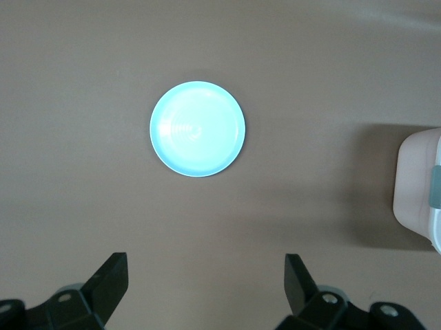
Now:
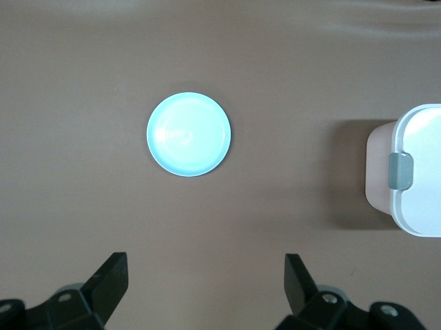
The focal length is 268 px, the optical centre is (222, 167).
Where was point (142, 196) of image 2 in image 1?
[141, 196]
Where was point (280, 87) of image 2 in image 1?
[304, 82]
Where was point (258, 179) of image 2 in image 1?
[272, 185]
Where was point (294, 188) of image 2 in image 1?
[312, 196]
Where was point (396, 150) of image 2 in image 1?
[440, 163]
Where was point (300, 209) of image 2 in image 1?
[318, 221]
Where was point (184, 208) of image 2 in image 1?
[187, 212]
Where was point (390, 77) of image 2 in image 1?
[431, 77]
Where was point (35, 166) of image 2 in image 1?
[24, 155]
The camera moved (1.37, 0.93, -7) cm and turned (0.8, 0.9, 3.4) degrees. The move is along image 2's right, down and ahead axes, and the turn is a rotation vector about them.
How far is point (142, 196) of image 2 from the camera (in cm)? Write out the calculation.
Match in image 1: (141, 196)
Lens distortion: small
Corrected for the turn = (141, 196) rotated by (-0.8, -0.9, -3.4) degrees = (138, 205)
Disparity in y = 205 - 196 = 9 px, too small to triangulate
Depth ≈ 61.3 cm
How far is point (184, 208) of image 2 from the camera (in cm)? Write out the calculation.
Match in image 1: (187, 212)
Lens distortion: small
Corrected for the turn = (187, 212) rotated by (-0.8, -0.9, -3.4) degrees = (185, 218)
Disparity in y = 218 - 208 = 10 px
Pixels from centre = 218 - 167 = 51 px
Depth = (focal length × move down - pixels from centre × move ahead) / disparity = (268 × 0.93 - 51 × (-7)) / 10 = (249.24 - (-357)) / 10 = 606.24 / 10 = 60.6 cm
